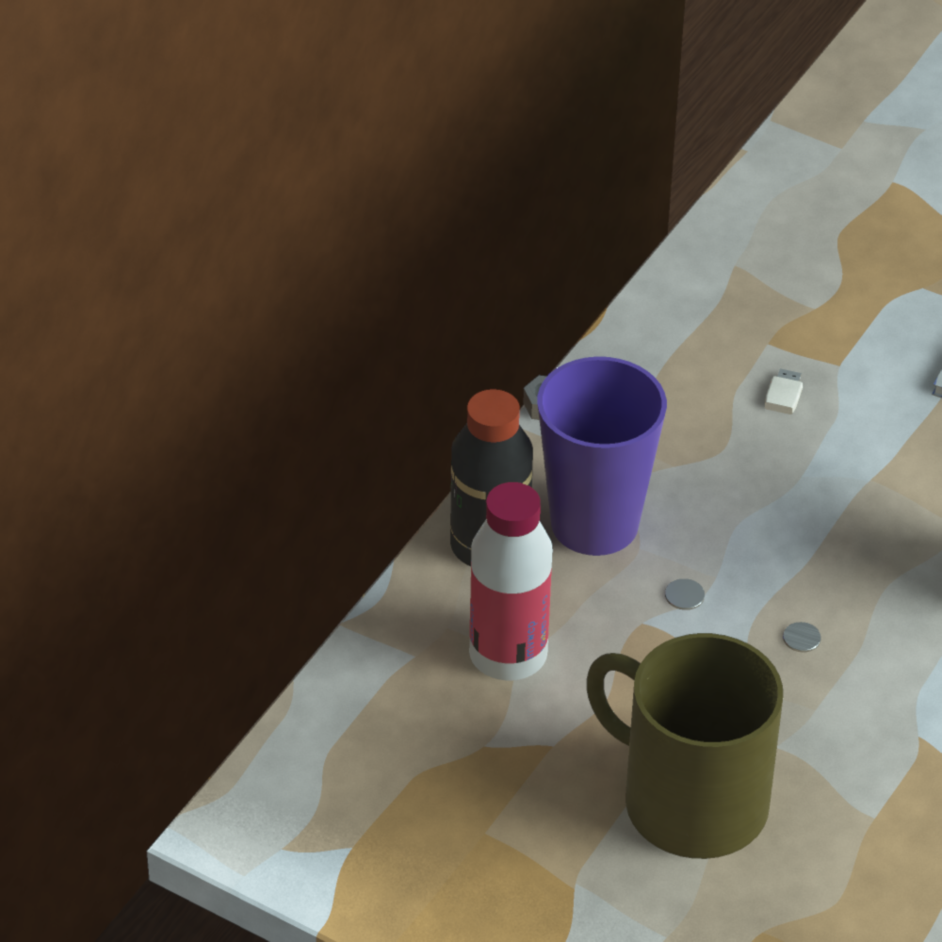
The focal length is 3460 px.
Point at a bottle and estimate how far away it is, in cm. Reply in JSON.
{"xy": [511, 586], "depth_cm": 194.1}
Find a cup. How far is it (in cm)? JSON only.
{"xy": [599, 449], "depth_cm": 198.8}
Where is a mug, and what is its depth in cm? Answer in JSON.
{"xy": [686, 774], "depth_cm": 186.1}
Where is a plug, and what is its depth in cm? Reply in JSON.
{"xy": [784, 392], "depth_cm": 215.8}
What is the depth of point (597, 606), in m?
2.04
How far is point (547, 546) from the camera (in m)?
1.95
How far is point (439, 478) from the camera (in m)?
2.93
